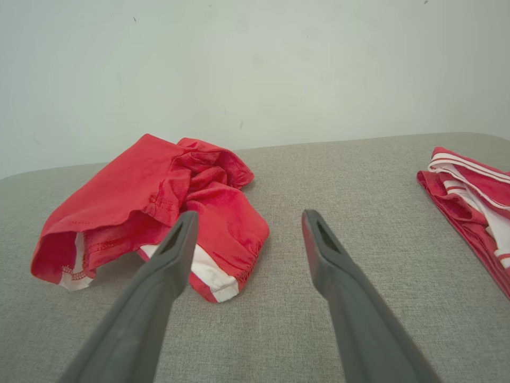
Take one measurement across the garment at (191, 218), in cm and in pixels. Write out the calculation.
Actual span ≈ 18.5 cm
Endpoints: (57, 208), (267, 225)
Apparent span = √((267 − 57)² + (225 − 208)²) = 211 px
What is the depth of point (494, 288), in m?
0.18
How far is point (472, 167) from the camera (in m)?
0.25
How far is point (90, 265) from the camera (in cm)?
19.6
